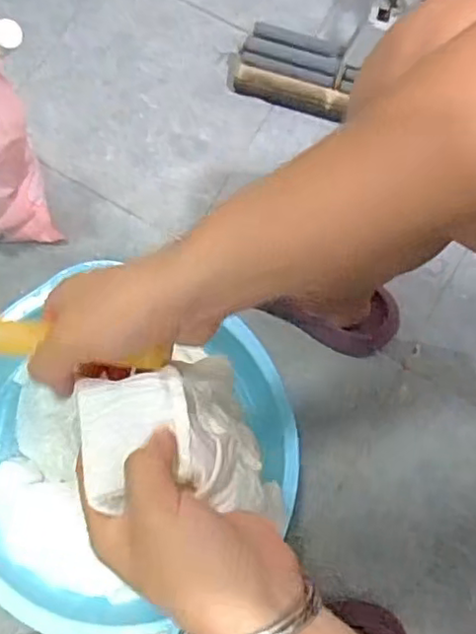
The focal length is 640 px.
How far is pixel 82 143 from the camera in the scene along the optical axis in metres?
0.830

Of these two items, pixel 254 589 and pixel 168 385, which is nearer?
pixel 254 589

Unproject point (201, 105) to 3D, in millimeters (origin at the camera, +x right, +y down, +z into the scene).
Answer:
(-51, -280, 849)

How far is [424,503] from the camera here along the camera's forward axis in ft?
2.505

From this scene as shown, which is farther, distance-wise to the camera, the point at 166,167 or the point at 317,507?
the point at 166,167

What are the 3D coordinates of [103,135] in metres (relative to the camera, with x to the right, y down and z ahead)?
(-0.181, -0.240, 0.834)

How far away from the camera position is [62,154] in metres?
0.821

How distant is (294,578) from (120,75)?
75.6 centimetres

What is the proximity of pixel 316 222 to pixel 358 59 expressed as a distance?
0.568 meters

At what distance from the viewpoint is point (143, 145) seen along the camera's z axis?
0.831m

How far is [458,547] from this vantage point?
2.450 feet

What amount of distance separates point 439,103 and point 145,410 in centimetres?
18.8

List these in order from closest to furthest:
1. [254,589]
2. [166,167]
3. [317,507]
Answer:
[254,589]
[317,507]
[166,167]

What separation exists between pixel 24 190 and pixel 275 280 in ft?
1.760

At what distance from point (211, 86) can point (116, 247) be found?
0.851 feet

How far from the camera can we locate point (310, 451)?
2.501 ft

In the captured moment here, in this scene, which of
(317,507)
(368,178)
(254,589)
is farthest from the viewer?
(317,507)

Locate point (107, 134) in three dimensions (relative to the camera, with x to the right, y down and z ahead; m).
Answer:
(-0.176, -0.242, 0.834)

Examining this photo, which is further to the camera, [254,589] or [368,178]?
[368,178]

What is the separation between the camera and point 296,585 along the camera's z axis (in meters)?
0.272

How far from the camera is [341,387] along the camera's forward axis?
77.9 cm

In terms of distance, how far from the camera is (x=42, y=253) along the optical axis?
0.794 metres

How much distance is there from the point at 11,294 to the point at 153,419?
0.543 meters
